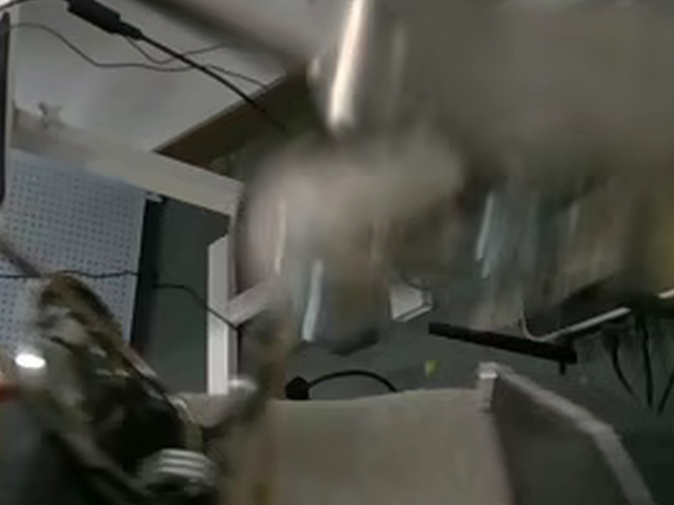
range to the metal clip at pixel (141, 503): 90 millimeters
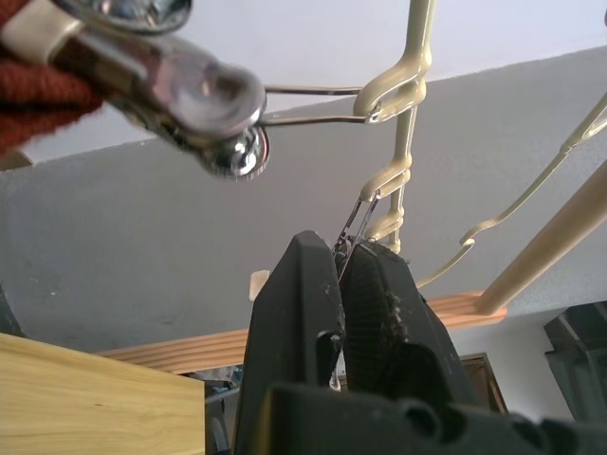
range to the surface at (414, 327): 66 millimeters
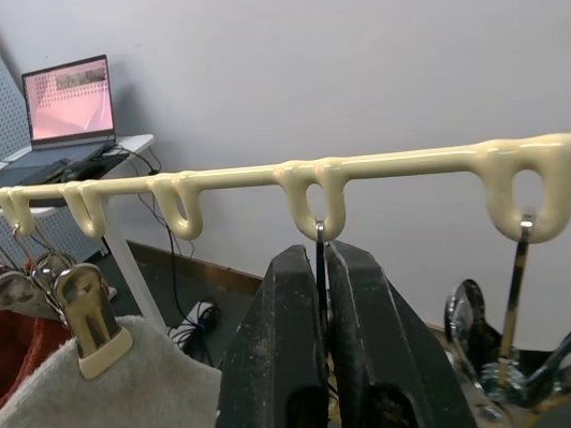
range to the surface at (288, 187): 104 millimeters
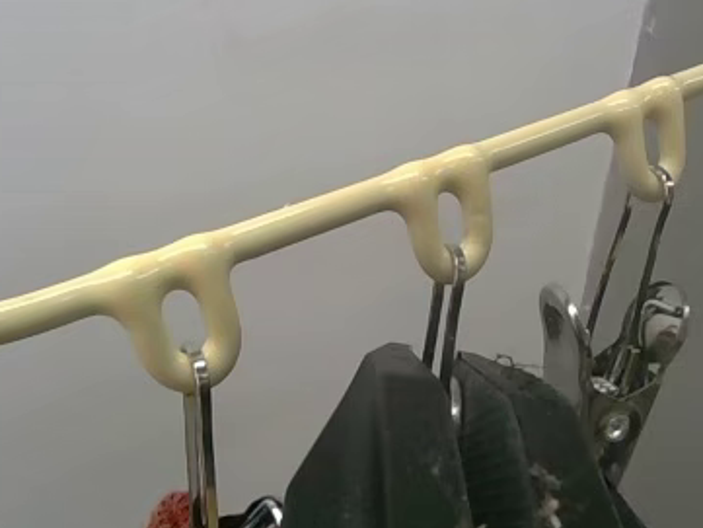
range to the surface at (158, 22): 754 millimeters
